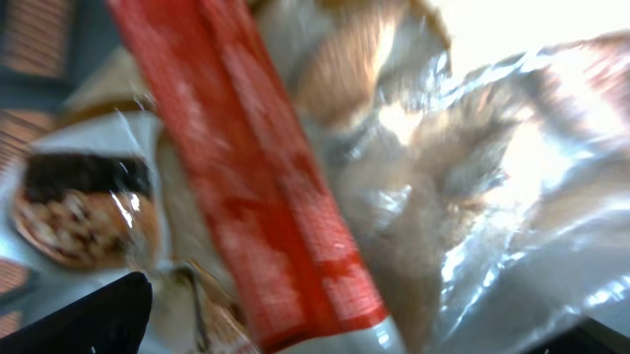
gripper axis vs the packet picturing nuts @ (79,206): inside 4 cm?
nope
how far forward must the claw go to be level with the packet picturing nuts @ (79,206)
about 2.0 cm
